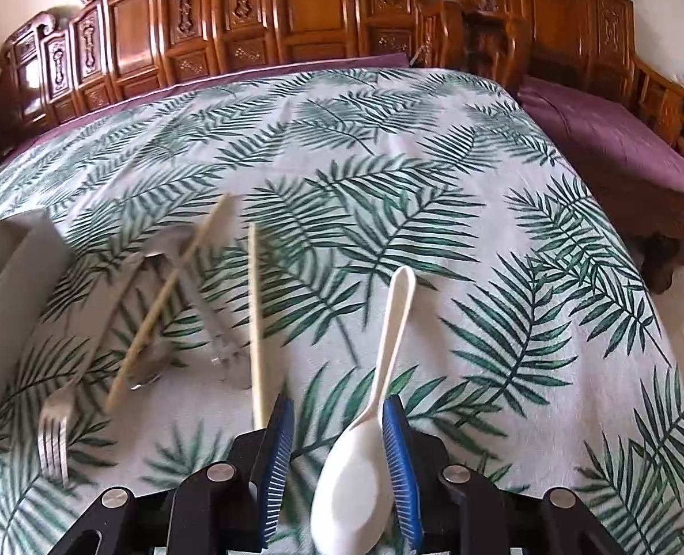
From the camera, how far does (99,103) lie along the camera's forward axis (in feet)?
3.662

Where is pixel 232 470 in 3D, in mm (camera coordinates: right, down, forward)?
(-26, 45, 72)

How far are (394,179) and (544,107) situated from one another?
60.4 cm

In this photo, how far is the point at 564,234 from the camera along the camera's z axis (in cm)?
23.3

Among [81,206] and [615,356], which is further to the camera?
[81,206]

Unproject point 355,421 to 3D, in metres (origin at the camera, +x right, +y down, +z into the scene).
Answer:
(0.006, 0.061, 0.143)

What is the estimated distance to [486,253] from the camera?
0.220 meters

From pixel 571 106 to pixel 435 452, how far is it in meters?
0.950

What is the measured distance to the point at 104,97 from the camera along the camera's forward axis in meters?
1.103

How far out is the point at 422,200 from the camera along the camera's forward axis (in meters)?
0.257

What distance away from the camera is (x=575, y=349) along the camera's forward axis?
6.56 inches

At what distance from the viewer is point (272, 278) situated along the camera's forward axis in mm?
214

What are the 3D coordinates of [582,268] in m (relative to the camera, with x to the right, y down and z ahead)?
(0.168, -0.011, 0.208)

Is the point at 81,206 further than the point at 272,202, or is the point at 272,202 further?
the point at 81,206

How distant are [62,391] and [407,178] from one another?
28.9 centimetres

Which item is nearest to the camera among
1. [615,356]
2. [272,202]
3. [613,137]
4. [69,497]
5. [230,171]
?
[69,497]

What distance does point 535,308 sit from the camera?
18.8cm

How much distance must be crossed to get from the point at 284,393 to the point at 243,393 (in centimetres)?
2.1

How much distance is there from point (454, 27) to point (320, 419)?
2.155 feet

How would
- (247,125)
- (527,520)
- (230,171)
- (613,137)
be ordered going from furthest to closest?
(613,137), (247,125), (230,171), (527,520)

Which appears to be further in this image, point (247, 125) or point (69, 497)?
point (247, 125)

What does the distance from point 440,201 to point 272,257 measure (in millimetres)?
129

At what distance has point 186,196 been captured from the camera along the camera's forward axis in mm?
289
